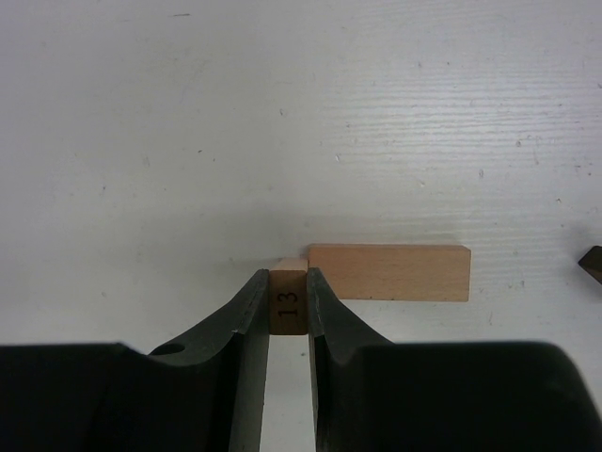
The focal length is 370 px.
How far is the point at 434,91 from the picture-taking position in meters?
0.207

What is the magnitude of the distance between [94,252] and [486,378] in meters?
0.256

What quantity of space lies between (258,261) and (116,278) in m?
0.095

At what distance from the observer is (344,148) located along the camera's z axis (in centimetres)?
21.6

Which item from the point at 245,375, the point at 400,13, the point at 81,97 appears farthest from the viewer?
the point at 81,97

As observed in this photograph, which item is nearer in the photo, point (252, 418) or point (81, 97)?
point (252, 418)

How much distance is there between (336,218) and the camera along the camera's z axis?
221mm

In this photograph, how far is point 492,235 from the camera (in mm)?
214

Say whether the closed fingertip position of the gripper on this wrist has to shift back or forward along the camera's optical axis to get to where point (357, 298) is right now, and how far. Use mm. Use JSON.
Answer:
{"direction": "forward", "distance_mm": 63}

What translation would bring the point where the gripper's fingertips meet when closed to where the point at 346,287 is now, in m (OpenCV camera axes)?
(0.030, 0.014, 0.063)

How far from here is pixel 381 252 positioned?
208 millimetres

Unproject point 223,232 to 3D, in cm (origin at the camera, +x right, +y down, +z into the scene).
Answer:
(-4.9, 0.2, 22.9)

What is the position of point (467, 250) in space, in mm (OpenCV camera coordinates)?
(91, 12, 203)

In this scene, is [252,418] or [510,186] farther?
[510,186]

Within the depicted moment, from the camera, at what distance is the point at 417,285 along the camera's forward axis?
207 mm

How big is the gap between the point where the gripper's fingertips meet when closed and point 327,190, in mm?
84

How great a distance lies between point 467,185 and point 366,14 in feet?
0.367

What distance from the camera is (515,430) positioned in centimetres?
2.9

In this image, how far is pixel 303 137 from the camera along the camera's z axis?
0.217m

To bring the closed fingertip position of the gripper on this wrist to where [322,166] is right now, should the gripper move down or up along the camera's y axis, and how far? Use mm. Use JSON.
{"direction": "up", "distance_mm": 56}

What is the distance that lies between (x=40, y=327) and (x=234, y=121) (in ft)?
0.629

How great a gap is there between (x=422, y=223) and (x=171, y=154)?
15.6 centimetres

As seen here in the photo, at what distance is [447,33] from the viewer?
20.3 cm

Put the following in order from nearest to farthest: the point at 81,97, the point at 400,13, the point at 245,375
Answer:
the point at 245,375 < the point at 400,13 < the point at 81,97

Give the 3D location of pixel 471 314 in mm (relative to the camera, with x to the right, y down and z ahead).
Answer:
(101, 51, 220)

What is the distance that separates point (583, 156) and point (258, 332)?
8.27 inches

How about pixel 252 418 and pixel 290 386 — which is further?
pixel 290 386
